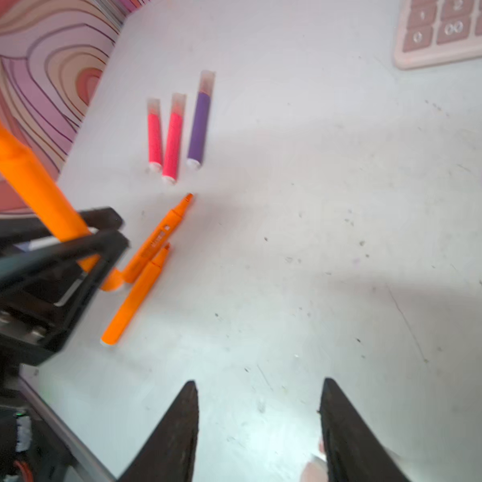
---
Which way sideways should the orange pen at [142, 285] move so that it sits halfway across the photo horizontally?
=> right
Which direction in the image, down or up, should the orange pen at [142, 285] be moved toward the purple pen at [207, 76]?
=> up
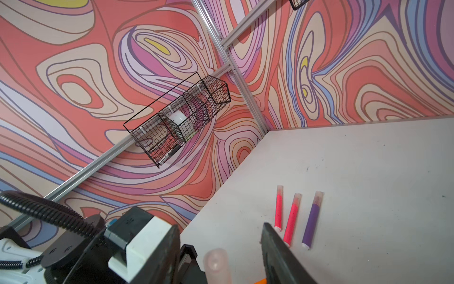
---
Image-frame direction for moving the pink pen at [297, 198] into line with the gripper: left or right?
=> left
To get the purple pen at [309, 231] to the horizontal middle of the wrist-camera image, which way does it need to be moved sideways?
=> left
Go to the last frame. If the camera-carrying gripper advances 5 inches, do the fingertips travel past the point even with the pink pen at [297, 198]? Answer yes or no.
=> no
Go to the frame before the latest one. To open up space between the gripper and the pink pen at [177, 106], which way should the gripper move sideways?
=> right
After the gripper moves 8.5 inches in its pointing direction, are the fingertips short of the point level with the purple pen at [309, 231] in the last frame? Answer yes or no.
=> no
